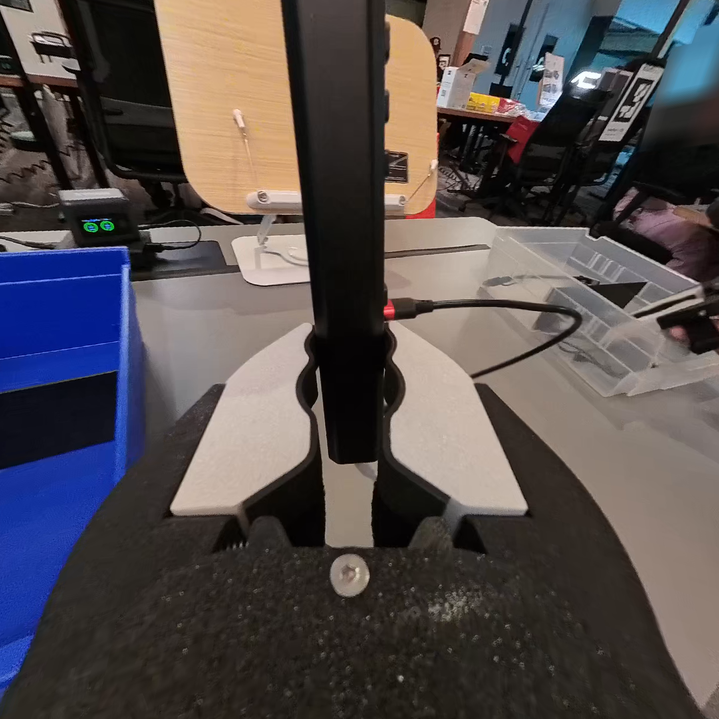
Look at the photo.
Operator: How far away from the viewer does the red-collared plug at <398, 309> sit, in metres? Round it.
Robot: 0.14 metres.
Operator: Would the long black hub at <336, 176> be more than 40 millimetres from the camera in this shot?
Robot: Yes.
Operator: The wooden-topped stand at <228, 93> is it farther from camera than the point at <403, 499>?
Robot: Yes.
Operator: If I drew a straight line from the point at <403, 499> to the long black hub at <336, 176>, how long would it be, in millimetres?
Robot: 82 millimetres.
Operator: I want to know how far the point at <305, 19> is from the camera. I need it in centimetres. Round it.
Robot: 7 centimetres.
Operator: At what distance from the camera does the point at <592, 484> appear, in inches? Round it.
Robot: 12 inches.
